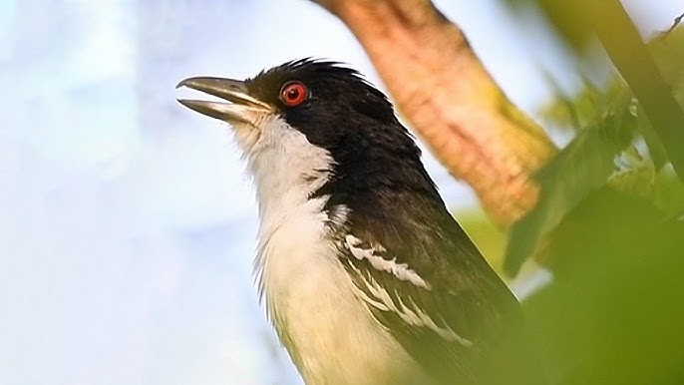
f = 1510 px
How much distance separates the camera from the blurred green leaf at (571, 179) in centimeters? Digits only.
46.5
What's the z-distance of the surface at (577, 152) from the camera in centimeters? Digits only.
47.3
How far back from the lens is the surface at (623, 264) in centimeters? Digits only.
41.0
Please report the distance between the lens and the surface at (577, 300). Answer in centimeters. Digits only.
41.3
What's the depth of the surface at (650, 314) in this frame in centimeters? Digits only.
40.7
what is distance between the surface at (577, 300) and the blurred green leaf at (571, 179)
Answer in centimeters. Digits only.
6.3
